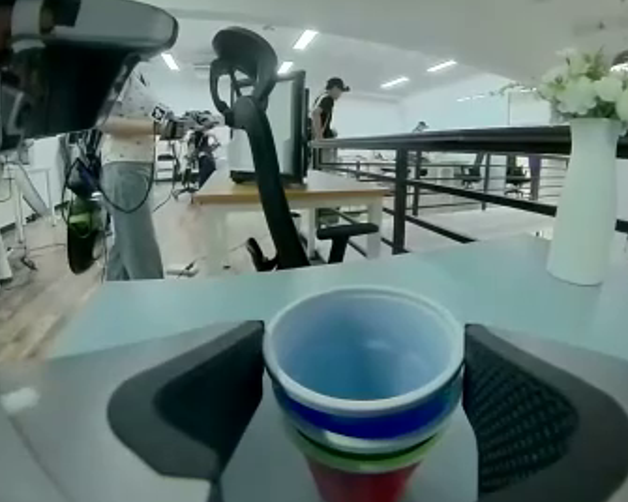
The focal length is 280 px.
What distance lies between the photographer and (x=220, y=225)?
1.114 metres

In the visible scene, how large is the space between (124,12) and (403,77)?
5.607 meters

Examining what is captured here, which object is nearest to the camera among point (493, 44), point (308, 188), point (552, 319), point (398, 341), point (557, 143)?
point (398, 341)

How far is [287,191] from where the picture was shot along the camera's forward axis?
1.111m

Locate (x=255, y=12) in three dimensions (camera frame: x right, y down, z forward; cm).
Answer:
(-63.3, -217.0, 208.2)

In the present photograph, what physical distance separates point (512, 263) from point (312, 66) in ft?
18.089

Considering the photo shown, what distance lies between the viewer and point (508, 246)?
484mm

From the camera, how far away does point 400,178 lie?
1294 mm

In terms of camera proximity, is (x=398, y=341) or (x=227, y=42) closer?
(x=398, y=341)

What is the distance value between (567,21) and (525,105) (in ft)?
5.534

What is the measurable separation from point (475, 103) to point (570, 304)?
5.494 m

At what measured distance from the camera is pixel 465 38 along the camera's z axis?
2.593 m

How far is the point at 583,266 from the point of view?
0.299 metres

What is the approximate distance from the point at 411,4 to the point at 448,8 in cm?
55.8

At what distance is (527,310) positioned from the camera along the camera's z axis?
0.283 metres

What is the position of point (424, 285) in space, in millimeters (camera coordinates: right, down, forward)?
(148, 51, 371)

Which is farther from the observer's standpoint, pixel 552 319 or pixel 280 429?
pixel 552 319

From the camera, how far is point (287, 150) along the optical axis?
107.2cm

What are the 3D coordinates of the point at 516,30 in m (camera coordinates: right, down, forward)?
(2.828, -3.056, 2.612)

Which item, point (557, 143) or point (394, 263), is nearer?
point (394, 263)

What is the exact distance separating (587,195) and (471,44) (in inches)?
150.37

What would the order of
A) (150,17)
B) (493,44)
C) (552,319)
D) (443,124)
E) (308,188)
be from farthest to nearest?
(443,124)
(493,44)
(308,188)
(552,319)
(150,17)

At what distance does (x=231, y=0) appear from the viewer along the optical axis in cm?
198.0
